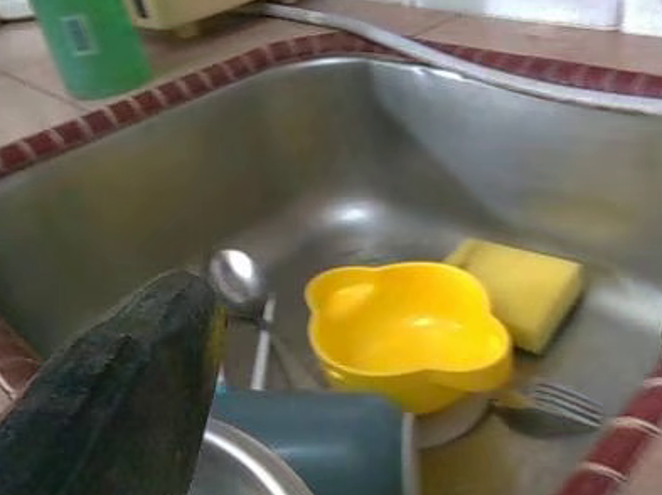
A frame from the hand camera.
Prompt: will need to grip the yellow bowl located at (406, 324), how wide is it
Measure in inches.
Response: 4.4 in

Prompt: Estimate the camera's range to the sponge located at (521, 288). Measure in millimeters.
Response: 443 mm

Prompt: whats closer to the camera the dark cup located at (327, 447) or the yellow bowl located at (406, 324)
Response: The dark cup

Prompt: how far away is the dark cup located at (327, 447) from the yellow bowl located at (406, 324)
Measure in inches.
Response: 5.3 in

